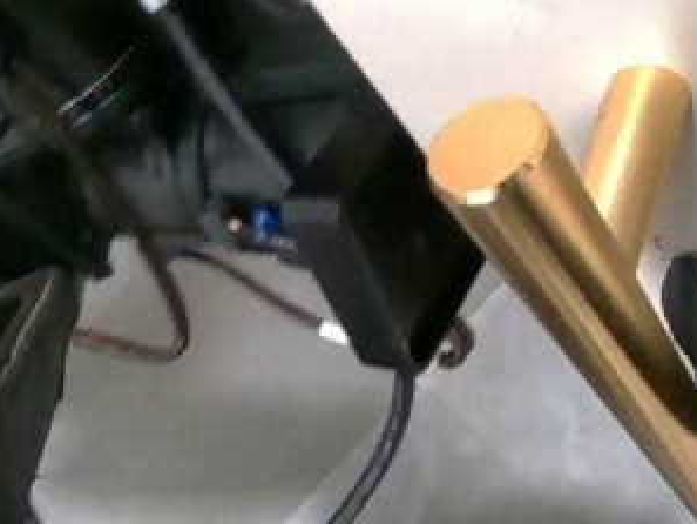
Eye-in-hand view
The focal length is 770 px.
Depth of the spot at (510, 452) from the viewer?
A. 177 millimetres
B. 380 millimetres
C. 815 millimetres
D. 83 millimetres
C. 815 millimetres
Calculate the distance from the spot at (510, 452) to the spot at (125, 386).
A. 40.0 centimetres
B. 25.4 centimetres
A. 40.0 centimetres
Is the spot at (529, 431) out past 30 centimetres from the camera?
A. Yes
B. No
A. Yes
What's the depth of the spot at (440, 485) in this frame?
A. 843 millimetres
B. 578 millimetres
A. 843 millimetres
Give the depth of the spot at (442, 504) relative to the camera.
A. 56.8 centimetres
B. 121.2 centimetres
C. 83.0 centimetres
C. 83.0 centimetres
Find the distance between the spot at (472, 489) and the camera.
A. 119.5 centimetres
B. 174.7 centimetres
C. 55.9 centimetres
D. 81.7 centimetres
D. 81.7 centimetres
